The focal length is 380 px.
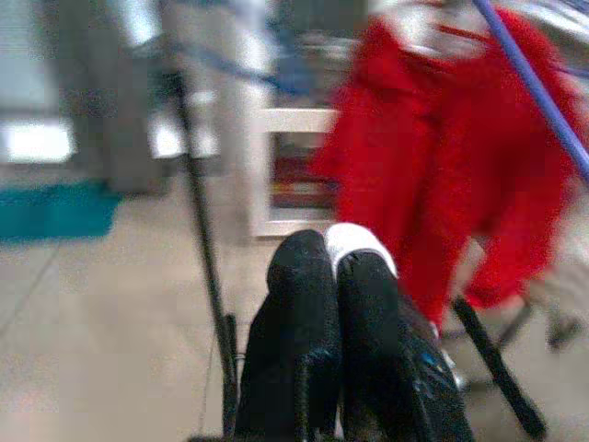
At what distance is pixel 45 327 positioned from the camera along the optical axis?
0.957 m

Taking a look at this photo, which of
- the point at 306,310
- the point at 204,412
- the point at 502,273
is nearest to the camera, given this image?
the point at 306,310

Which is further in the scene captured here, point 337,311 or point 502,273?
point 502,273

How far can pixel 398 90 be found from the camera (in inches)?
19.61

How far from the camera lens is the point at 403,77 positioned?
1.613 ft

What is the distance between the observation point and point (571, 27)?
1.451ft

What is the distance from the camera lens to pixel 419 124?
480 millimetres

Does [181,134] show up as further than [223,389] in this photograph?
No

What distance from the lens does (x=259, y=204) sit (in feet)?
3.654

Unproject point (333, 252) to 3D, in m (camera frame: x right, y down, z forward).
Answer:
(0.008, 0.007, 0.083)

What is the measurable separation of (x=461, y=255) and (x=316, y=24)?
64.1 centimetres

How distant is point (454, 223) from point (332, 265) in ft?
1.399

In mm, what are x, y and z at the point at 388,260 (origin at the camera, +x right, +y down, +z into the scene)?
(19, 8, 80)

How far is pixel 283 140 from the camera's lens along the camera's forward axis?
103.0cm

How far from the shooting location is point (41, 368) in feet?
2.889

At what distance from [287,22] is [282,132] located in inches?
10.53

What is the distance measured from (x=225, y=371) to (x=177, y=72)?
0.680 meters

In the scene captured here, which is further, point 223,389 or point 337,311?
point 223,389

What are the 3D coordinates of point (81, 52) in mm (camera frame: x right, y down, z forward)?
(-592, -463, 1020)

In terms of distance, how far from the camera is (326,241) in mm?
89

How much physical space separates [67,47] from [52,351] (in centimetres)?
79.3

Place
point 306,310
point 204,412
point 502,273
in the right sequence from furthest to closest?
point 204,412 → point 502,273 → point 306,310

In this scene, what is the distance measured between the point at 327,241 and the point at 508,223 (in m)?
0.371
